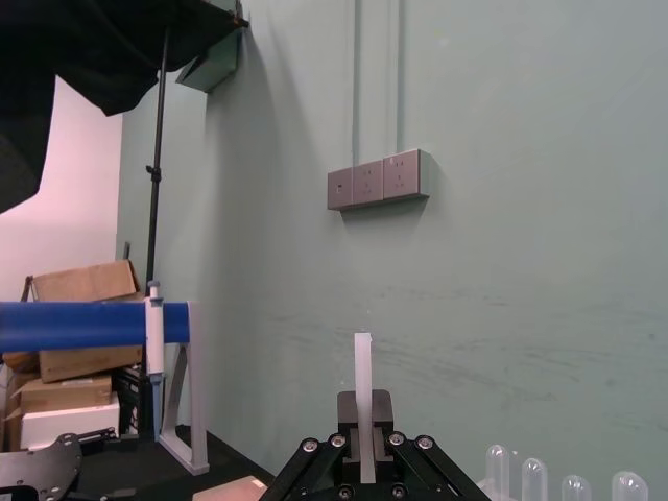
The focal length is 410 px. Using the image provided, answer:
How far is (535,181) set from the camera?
0.657 m

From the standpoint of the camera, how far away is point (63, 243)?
229.9cm

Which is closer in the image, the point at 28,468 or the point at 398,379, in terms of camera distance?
the point at 28,468

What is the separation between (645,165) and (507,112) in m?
0.231

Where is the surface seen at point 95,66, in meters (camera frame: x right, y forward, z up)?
(-0.699, 1.173, 0.551)

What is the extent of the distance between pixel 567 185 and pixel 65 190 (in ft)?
8.393

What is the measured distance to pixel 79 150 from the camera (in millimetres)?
2369

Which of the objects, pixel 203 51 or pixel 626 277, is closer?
pixel 626 277

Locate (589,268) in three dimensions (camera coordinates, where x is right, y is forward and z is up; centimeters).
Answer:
(36.4, 59.2, -1.7)

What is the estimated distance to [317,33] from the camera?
111.5cm

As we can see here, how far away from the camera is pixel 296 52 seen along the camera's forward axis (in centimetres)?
118.7

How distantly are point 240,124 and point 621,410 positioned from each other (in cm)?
130.3

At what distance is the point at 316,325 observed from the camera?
40.79 inches

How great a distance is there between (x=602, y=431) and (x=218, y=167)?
137.2cm

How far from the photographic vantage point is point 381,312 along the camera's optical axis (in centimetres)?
88.0

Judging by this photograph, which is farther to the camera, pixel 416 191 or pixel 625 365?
pixel 416 191

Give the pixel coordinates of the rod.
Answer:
[362,360]

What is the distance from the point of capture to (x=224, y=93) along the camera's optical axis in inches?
59.74
